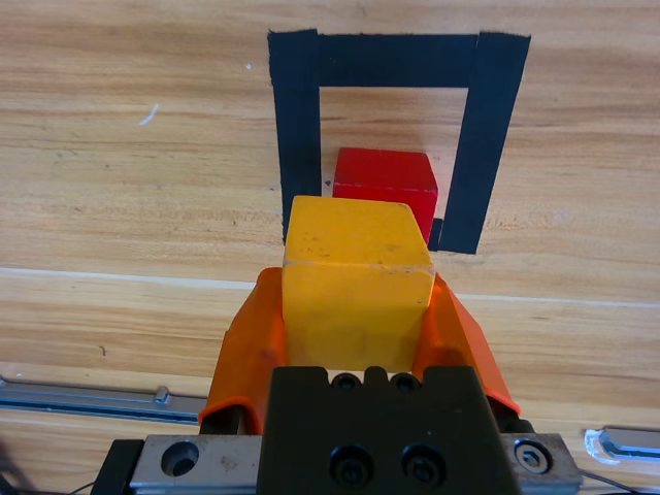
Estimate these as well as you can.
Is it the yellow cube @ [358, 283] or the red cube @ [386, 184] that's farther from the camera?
That's the red cube.
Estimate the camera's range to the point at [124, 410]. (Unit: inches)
Maybe 11.9 in.
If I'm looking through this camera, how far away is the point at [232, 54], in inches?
It's 6.6 in away.
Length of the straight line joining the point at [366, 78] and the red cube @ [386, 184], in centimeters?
Best guess: 4.8 cm.
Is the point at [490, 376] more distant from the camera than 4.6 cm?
yes
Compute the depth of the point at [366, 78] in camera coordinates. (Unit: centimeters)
Close to 16.8 cm.
